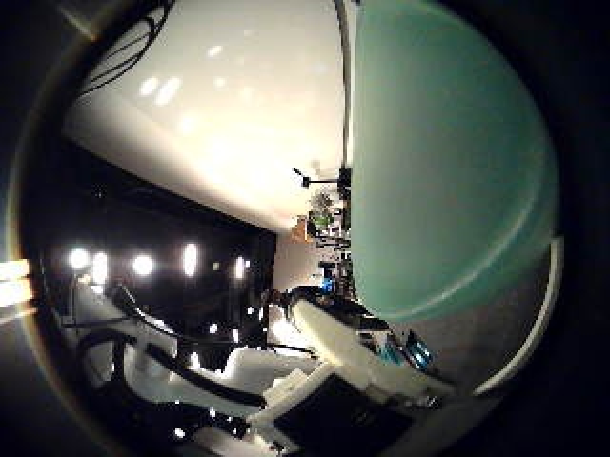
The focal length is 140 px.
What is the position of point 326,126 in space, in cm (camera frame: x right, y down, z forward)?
(14.0, -63.7, 82.5)

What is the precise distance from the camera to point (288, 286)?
533.3 centimetres

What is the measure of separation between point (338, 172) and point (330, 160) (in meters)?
0.197

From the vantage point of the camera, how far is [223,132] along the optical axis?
0.884 meters

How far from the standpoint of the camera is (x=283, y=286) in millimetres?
5386

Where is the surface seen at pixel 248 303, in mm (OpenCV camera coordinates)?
(-2044, 2856, 4703)

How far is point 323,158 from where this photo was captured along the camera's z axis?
3.884ft

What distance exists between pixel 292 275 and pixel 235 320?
8.525 feet

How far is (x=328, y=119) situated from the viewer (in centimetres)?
75.9

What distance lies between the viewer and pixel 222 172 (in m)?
1.442

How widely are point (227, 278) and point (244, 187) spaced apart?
10.489 feet

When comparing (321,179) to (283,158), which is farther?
(321,179)

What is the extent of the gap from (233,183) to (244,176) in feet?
1.003

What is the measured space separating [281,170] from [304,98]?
81.9cm

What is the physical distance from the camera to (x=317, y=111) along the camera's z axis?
70.8 cm

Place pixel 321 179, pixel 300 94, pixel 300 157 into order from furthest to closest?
pixel 321 179 → pixel 300 157 → pixel 300 94

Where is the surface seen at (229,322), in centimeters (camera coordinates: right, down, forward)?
(-232.0, 301.0, 364.1)

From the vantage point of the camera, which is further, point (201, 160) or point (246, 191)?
point (246, 191)

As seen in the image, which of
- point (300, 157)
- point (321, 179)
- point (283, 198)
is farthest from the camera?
point (283, 198)

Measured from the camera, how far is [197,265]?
2.824m

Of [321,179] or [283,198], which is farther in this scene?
[283,198]

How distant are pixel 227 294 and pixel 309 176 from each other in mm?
4120

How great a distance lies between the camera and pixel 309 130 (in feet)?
2.868
